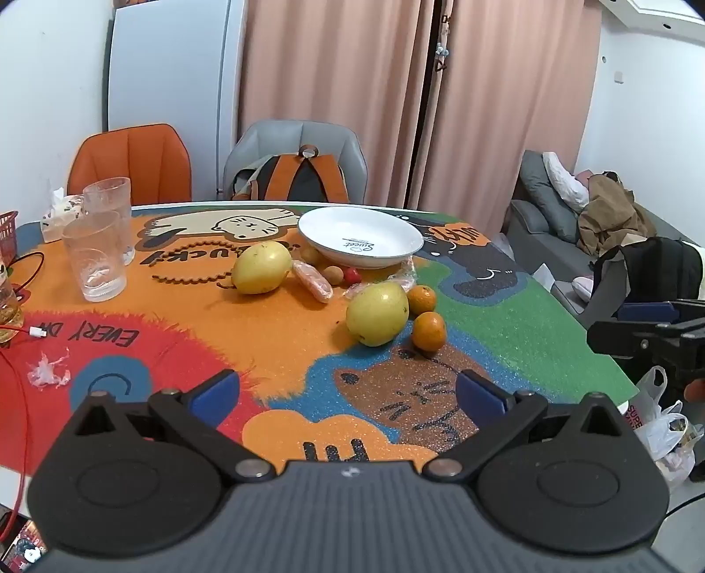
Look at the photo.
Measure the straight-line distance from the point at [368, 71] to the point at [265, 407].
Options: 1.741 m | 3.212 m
1.741 m
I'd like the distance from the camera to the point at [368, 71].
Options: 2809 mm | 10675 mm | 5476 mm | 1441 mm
1441 mm
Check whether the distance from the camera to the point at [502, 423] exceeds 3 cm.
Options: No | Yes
Yes
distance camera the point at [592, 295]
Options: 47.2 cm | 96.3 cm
96.3 cm
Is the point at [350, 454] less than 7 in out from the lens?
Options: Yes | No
No
